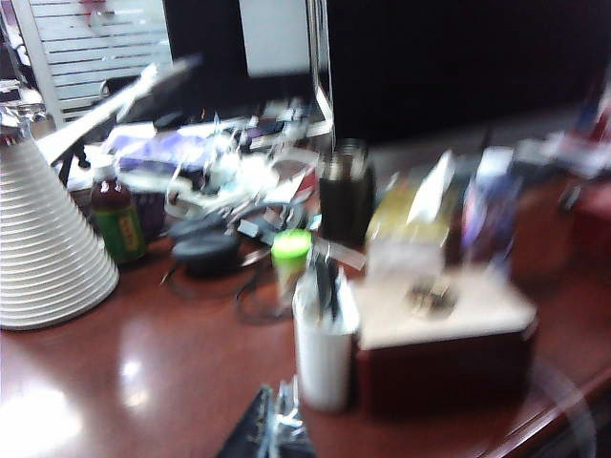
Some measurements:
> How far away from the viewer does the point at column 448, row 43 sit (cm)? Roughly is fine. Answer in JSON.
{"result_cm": 73}
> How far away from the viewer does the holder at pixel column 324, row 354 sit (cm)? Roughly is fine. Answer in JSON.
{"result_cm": 38}
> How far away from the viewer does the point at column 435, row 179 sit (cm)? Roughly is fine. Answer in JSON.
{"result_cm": 58}
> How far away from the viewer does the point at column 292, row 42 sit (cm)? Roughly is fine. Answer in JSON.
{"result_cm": 115}
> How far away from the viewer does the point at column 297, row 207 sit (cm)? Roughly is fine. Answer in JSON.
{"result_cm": 74}
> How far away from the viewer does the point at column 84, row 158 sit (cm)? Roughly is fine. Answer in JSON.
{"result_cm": 75}
